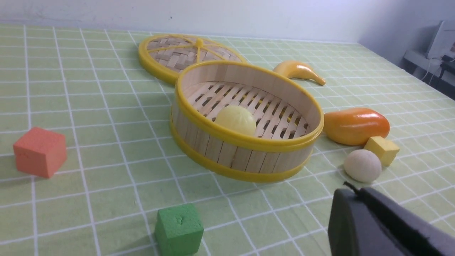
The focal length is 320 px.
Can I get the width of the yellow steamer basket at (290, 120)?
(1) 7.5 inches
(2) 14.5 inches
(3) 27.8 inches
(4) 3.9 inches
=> 1
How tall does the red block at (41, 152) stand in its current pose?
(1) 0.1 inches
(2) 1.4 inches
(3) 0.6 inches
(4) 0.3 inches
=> 2
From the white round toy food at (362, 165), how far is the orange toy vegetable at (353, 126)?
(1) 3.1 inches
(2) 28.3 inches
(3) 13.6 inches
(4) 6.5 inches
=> 1
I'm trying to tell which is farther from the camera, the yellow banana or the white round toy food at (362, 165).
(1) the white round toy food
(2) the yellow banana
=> 2
